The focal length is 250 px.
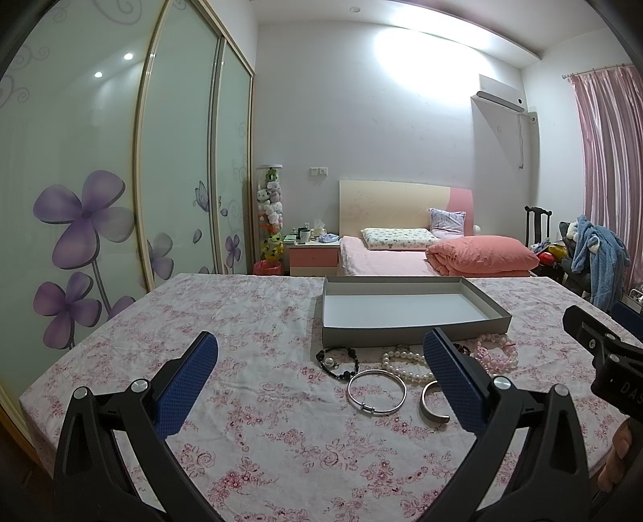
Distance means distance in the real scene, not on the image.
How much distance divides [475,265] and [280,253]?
5.579 feet

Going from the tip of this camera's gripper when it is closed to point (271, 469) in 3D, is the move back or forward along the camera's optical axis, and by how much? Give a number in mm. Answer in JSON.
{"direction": "forward", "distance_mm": 26}

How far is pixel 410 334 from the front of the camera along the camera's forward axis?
334 millimetres

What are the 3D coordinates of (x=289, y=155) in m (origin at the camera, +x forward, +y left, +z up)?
(2.324, 0.310, 1.058)

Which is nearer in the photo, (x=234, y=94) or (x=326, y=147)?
(x=234, y=94)

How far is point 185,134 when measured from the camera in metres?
1.140

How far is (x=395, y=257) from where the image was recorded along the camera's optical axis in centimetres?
184.4

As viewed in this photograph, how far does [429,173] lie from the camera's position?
92.13 inches

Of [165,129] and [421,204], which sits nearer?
[165,129]

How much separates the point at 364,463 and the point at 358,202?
236.0 cm

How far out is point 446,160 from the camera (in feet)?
7.529

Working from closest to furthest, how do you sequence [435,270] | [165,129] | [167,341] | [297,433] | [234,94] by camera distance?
[297,433] < [167,341] < [165,129] < [435,270] < [234,94]

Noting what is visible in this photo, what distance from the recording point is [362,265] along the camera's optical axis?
168.3cm

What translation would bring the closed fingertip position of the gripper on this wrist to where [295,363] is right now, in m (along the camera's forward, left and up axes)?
(0.179, 0.033, -0.102)

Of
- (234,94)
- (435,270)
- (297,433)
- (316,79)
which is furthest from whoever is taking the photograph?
(316,79)

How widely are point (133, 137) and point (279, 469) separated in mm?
1106

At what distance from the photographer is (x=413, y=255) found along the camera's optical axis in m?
1.890

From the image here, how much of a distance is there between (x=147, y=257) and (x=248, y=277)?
23.46 inches

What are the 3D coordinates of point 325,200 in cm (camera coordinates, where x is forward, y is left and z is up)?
(243.9, -4.5, 61.0)

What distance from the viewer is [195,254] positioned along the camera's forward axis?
1.406 m

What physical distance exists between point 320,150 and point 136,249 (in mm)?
1990

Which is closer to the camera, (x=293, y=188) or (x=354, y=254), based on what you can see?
(x=354, y=254)

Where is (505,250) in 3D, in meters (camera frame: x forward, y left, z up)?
(1.255, -1.173, 0.068)

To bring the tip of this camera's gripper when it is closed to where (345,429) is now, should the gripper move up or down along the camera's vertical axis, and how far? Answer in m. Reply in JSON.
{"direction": "down", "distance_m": 0.134}

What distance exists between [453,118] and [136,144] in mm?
2896

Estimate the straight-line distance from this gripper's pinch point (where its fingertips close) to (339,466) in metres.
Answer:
0.150

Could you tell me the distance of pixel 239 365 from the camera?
0.976 ft
